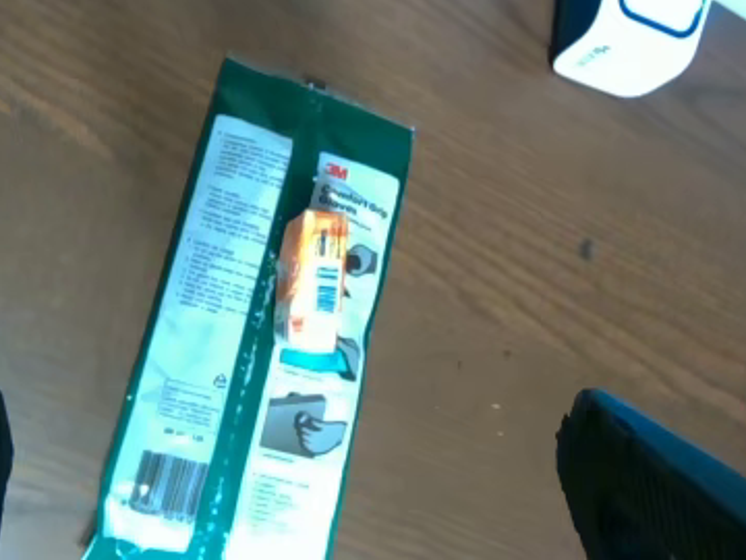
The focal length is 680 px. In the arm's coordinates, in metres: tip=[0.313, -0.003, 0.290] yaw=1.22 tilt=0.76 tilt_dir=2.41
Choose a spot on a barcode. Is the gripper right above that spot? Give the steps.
Barcode: pixel (166, 490)
Going straight down, the gripper lands at: (90, 366)
Offset right in the image ≈ 0.042 m
Offset up in the image ≈ -0.063 m
Image right, in the arm's axes = (cos(yaw), sin(yaw)) = (cos(1.22), sin(1.22)) = (0.344, 0.939)
Image up, in the arm's axes = (-sin(yaw), cos(yaw)) = (-0.939, 0.344)
Move = offset right * image right + offset up * image up = 0.042 * (0.344, 0.939) + (-0.063) * (-0.939, 0.344) = (0.074, 0.018) m
New position = tip + move = (0.313, -0.003) + (0.074, 0.018) = (0.387, 0.015) m
Length of the move = sqrt(0.074^2 + 0.018^2) = 0.076 m
Lined up (within 0.02 m)? 0.076 >= 0.02, so no
